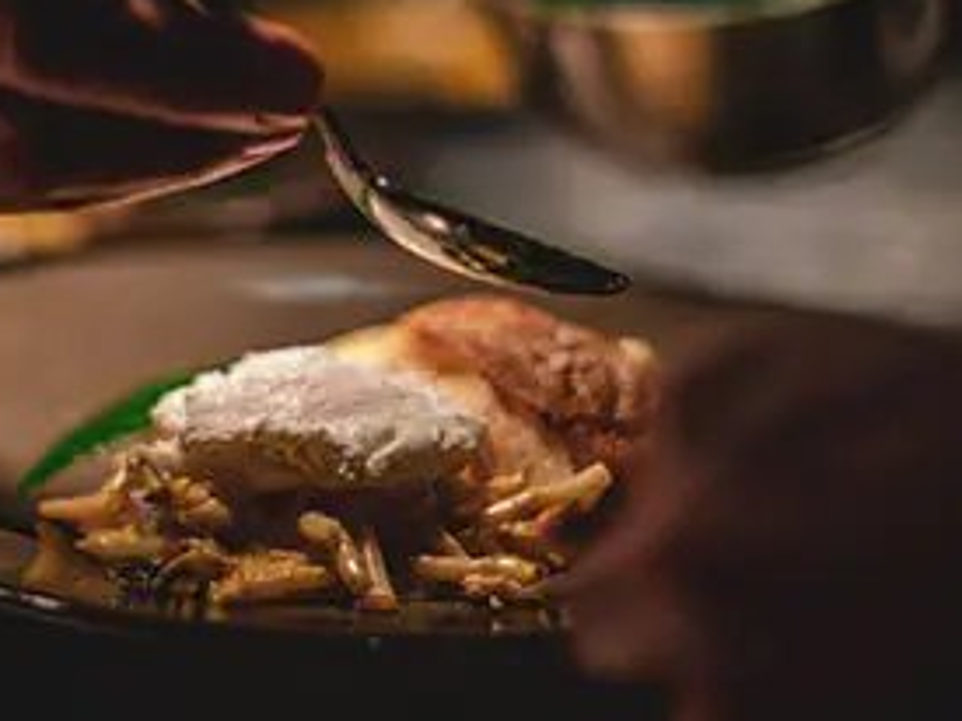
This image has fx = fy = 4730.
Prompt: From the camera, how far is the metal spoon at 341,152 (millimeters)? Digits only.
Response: 1048

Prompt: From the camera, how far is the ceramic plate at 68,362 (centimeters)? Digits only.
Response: 116.3

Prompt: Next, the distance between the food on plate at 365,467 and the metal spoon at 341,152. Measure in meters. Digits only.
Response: 0.072

